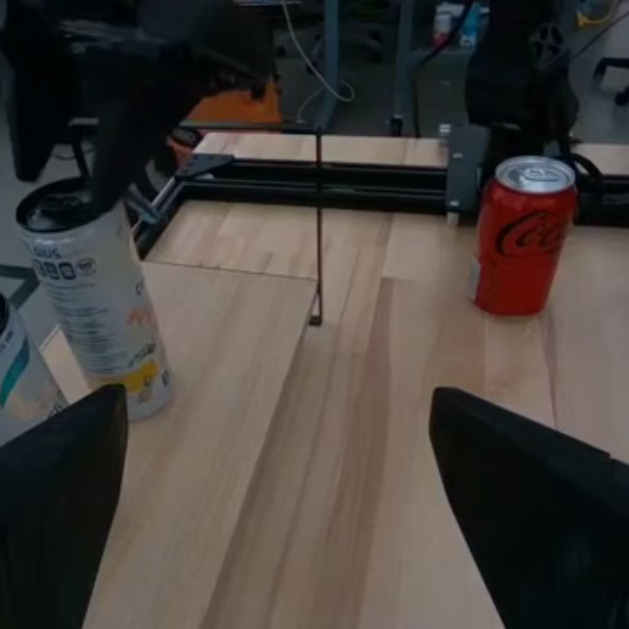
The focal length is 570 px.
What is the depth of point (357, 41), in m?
3.55
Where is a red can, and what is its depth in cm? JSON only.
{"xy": [528, 207], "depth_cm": 40.8}
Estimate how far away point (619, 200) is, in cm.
55.3
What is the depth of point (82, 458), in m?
0.08
